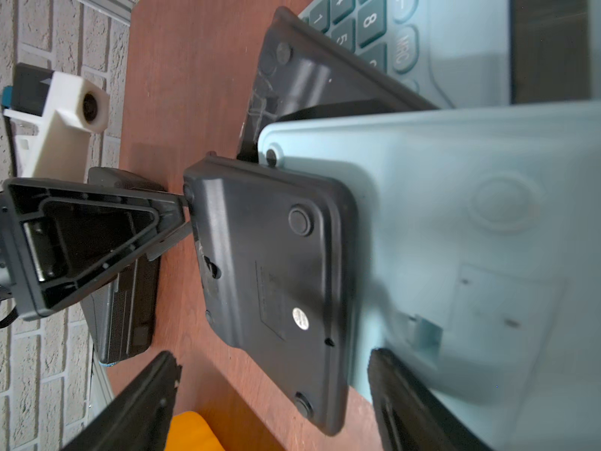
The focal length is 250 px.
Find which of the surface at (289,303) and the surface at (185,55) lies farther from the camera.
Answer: the surface at (185,55)
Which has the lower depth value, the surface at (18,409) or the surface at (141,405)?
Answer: the surface at (141,405)
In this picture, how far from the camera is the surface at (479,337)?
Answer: 8.3 centimetres
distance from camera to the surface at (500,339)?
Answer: 8.0 centimetres
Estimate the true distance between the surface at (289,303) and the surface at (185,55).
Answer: 33.0 centimetres
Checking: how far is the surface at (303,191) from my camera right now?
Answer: 10.0 centimetres
